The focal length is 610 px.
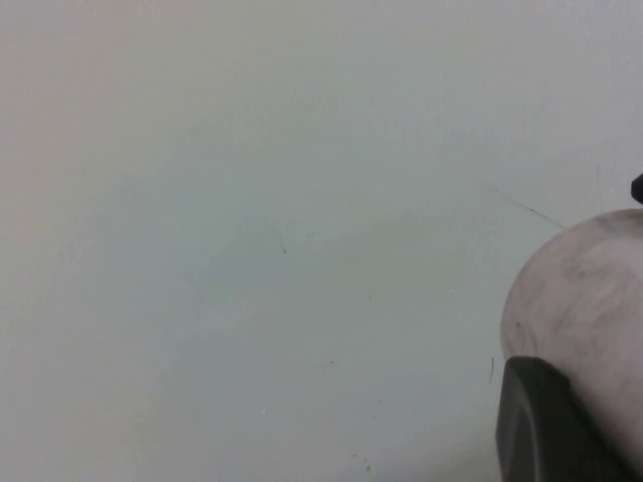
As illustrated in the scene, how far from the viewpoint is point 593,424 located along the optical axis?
0.09 metres

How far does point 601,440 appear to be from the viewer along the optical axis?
8.5 cm

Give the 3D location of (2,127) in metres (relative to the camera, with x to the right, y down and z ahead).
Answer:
(-0.161, -0.060, 0.308)

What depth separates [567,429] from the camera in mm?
87

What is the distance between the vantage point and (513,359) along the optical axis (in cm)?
11.2

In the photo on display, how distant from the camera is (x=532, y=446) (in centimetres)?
8.8

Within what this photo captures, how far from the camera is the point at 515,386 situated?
10.6cm

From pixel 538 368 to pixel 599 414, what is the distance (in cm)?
1.2

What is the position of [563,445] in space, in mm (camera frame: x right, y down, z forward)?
(32, 27, 83)

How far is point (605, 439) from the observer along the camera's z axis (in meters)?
0.09

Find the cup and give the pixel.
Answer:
(588, 291)

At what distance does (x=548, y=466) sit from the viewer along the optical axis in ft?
0.26
